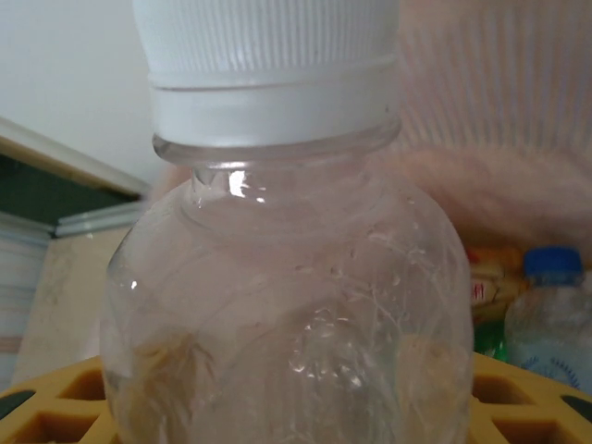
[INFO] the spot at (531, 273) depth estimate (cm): 24.1
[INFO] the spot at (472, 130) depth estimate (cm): 16.5
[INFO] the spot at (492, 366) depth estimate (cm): 7.3
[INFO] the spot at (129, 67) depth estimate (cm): 41.6
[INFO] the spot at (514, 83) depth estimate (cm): 13.2
